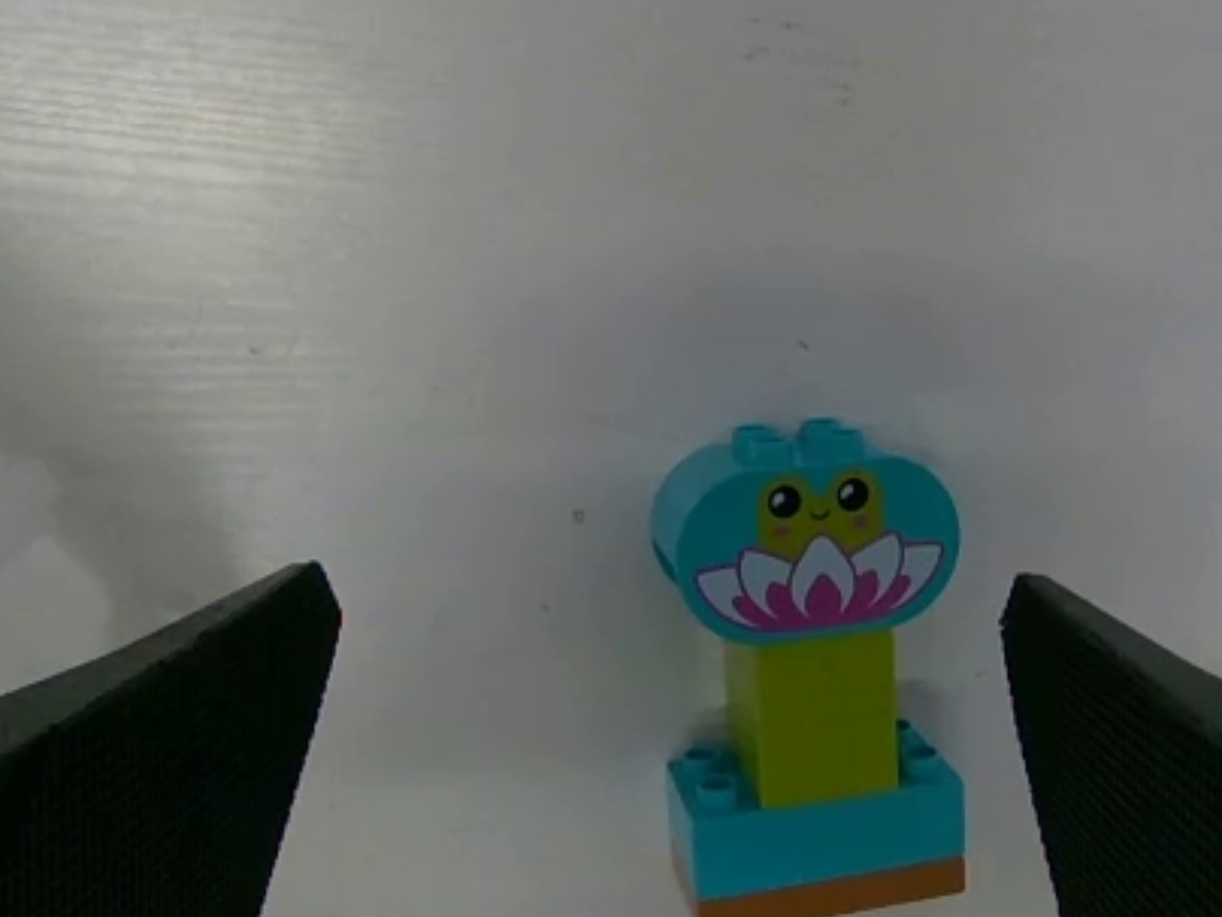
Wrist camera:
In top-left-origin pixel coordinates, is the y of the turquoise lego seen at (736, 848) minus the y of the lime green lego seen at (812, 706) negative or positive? Positive
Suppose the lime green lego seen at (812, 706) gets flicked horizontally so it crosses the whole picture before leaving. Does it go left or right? Left
